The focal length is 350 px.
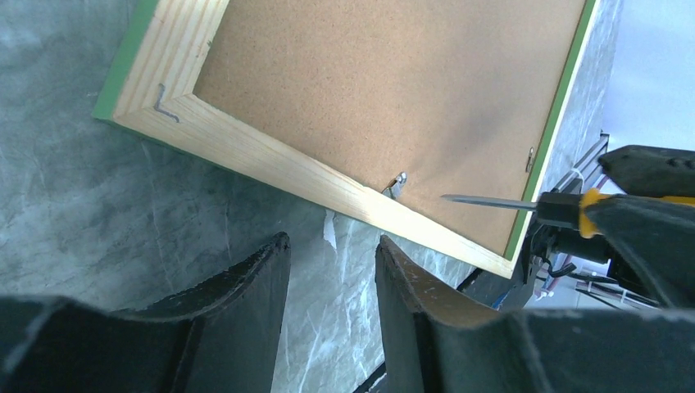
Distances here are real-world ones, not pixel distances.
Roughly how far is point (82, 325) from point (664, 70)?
0.74m

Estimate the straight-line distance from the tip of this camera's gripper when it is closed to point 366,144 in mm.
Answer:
45

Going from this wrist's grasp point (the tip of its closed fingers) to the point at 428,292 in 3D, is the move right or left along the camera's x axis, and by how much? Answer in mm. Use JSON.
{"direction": "right", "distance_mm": 26}

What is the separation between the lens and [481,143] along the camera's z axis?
24.1 centimetres

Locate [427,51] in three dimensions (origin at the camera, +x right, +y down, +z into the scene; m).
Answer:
(0.040, -0.074, 0.176)

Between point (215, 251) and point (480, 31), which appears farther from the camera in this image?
point (480, 31)

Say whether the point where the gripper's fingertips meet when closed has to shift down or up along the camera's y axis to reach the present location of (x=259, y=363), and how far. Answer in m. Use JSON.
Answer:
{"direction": "down", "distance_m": 0.027}

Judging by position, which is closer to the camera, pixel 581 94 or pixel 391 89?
pixel 391 89

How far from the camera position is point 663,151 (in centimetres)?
11.4

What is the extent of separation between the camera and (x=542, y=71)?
0.973 feet

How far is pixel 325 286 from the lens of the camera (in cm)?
17.8

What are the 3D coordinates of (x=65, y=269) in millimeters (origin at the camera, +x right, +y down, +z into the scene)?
(-79, 20, 99)

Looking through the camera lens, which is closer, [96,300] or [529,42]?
[96,300]

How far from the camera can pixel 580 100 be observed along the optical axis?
0.45m

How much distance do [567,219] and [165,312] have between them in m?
0.14

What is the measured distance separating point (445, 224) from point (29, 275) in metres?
0.20

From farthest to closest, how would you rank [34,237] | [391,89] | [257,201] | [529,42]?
[529,42] > [391,89] > [257,201] > [34,237]

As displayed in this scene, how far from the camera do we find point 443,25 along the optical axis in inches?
7.13

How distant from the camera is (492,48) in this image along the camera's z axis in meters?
0.22

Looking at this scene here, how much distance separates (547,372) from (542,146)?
349 millimetres

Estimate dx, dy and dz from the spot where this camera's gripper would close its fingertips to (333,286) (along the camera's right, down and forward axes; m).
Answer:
(-0.001, 0.028, 0.033)

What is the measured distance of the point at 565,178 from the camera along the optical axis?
0.48 m

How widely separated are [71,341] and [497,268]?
1.006 feet

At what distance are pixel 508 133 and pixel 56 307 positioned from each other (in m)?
0.29

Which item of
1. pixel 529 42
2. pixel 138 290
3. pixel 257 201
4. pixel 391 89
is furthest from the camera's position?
pixel 529 42

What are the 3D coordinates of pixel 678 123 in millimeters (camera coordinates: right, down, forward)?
(522, -119, 550)

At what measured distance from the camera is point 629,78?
564mm
